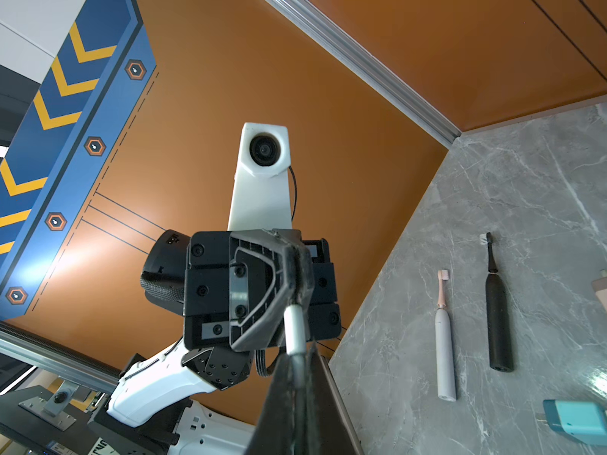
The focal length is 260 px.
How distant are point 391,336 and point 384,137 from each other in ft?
1.622

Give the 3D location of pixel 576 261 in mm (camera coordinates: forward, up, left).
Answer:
(349, -43, -367)

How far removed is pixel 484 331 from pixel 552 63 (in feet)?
1.457

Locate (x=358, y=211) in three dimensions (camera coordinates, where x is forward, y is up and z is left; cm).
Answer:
(74.3, 4.6, -15.8)

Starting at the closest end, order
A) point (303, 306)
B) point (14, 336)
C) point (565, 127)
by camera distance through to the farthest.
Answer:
point (303, 306) → point (565, 127) → point (14, 336)

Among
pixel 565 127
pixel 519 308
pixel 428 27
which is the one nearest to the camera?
pixel 519 308

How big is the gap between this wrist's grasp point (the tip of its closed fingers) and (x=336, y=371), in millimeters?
677

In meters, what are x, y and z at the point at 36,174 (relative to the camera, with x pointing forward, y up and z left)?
(0.588, 0.117, 0.631)

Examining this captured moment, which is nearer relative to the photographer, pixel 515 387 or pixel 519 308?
pixel 515 387

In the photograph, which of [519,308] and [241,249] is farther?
[519,308]

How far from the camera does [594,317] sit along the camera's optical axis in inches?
12.19

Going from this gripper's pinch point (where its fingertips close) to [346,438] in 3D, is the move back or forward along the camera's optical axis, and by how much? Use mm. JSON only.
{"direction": "back", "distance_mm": 36}

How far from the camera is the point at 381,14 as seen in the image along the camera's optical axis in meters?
0.537

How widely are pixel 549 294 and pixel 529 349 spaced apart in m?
0.076

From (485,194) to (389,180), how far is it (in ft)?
0.842

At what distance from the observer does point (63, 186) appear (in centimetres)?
60.2

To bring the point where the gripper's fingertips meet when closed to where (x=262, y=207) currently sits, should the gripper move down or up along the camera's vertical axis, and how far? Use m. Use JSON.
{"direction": "up", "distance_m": 0.063}

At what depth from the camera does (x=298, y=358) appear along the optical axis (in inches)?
3.35

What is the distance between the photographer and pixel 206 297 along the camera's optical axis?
15.5 cm

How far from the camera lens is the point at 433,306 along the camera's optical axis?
1.700 feet

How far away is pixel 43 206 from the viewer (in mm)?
600

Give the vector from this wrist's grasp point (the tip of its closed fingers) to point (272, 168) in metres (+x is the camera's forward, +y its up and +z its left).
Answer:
(0.079, 0.087, 0.021)

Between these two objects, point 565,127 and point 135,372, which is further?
point 565,127

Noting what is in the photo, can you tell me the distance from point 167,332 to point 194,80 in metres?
0.621

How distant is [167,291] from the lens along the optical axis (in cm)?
22.0

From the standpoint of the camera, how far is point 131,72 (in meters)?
0.591

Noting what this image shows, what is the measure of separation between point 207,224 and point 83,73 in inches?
16.65
